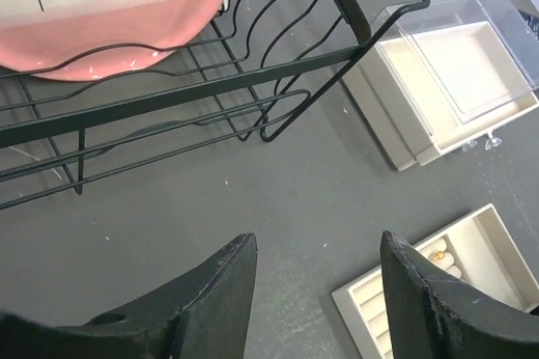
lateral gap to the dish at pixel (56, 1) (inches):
left by 7.0
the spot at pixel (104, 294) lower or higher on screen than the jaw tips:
lower
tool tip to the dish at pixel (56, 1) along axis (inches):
7.5
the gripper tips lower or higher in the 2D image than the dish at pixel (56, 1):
lower
